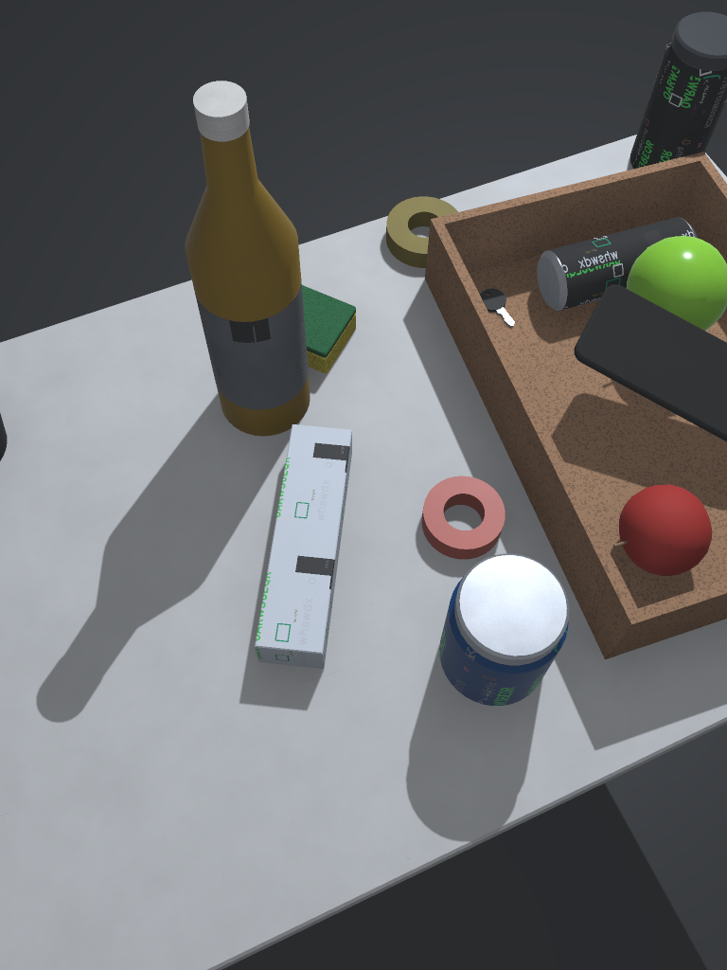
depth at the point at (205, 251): 59.4 cm
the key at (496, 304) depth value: 82.7 cm
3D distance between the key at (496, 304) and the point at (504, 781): 41.3 cm
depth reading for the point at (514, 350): 80.6 cm
